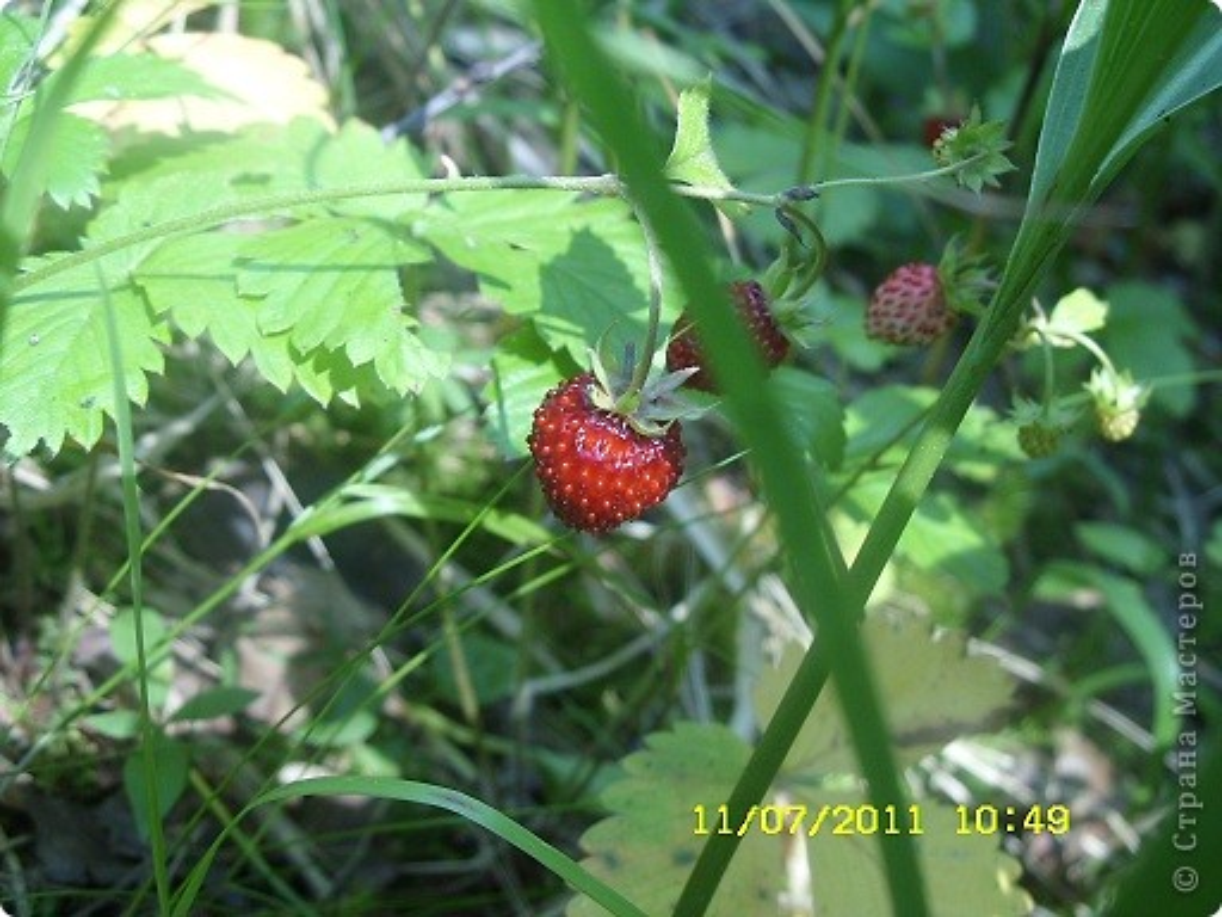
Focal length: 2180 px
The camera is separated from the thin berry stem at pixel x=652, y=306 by 190 mm.
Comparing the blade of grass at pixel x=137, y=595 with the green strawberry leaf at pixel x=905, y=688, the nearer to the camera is the blade of grass.
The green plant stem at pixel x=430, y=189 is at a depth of 186 mm.
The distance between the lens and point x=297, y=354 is 219 mm.
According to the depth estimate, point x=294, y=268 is 221 mm from the camera.
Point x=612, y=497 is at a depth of 196 mm.
